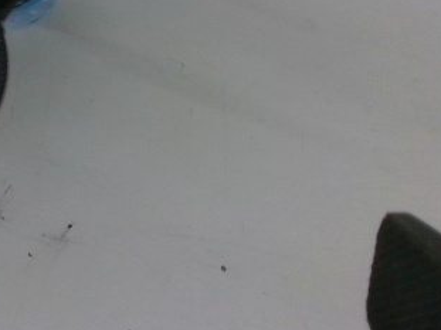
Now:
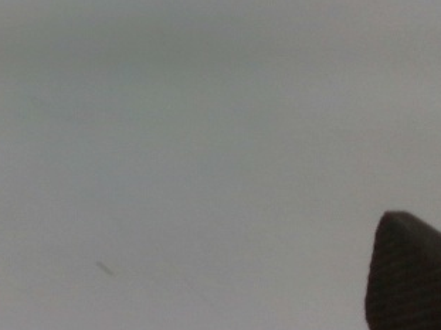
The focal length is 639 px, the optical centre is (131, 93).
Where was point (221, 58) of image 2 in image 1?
[356, 67]
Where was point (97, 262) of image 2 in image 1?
[202, 244]
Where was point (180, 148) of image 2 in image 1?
[298, 152]
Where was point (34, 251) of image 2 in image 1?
[146, 213]
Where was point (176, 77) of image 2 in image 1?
[307, 73]
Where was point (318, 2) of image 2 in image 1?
out of view
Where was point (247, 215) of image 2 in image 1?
[347, 243]
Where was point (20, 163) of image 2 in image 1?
[143, 118]
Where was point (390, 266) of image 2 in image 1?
on the gripper
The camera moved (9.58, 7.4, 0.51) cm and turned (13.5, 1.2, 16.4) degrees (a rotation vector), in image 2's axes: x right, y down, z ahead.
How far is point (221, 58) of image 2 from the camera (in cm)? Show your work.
Same point in image 1: (356, 67)
Lens distortion: small
With the camera's turn undone = (356, 67) rotated by (-13.5, -1.2, -16.4) degrees = (348, 155)
Disparity in x = 348 - 221 = 127 px
Pixels from centre = 348 - 131 = 217 px
Depth = (focal length * move right - pixels from centre * move ahead) / disparity = (639 * 9.58 - 217 * 0.51) / 127 = (6121.62 - 110.67) / 127 = 6010.95 / 127 = 47.3 cm
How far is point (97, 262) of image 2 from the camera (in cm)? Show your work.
Same point in image 1: (202, 244)
Lens distortion: small
With the camera's turn undone = (202, 244) rotated by (-13.5, -1.2, -16.4) degrees = (260, 385)
Disparity in x = 260 - 97 = 163 px
Pixels from centre = 260 - 131 = 129 px
Depth = (focal length * move right - pixels from centre * move ahead) / disparity = (639 * 9.58 - 129 * 0.51) / 163 = (6121.62 - 65.79) / 163 = 6055.83 / 163 = 37.2 cm
